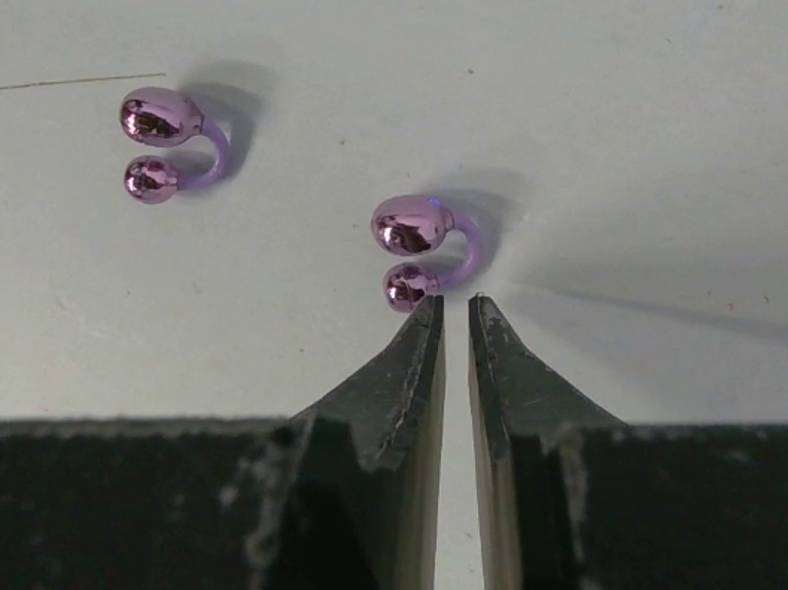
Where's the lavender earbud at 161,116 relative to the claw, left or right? Left.
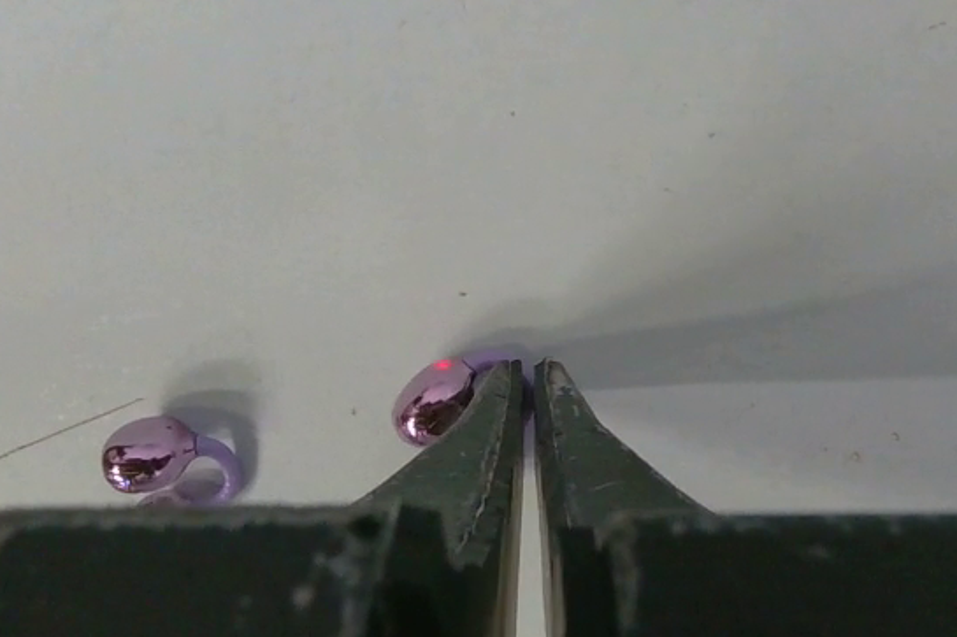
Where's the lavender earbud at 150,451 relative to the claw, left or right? Left.
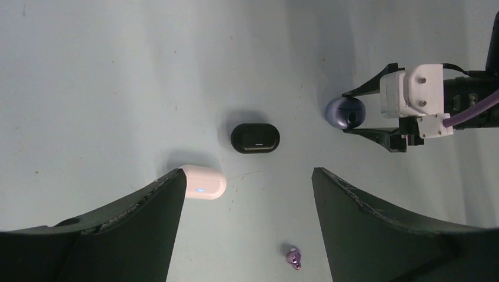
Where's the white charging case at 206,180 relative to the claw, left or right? Left.
